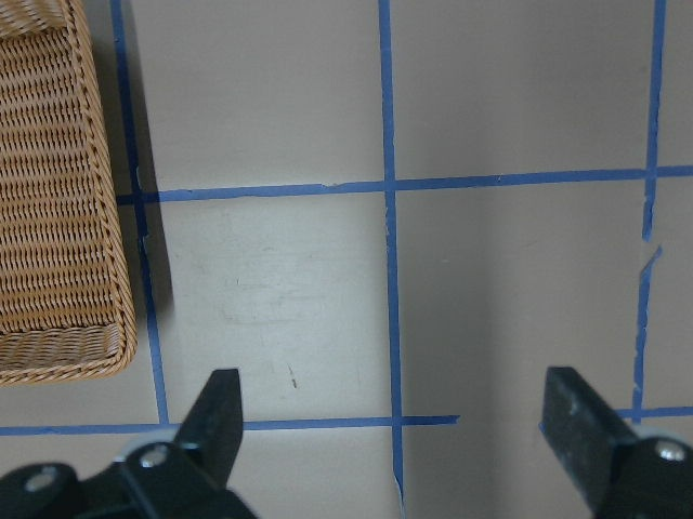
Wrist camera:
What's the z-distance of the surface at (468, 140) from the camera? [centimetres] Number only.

45.7

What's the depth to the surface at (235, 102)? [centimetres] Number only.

45.6

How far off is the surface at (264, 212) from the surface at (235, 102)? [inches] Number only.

4.0

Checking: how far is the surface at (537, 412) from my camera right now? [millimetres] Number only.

502

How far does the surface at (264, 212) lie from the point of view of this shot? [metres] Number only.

0.473

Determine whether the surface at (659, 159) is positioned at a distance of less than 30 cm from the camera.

nope

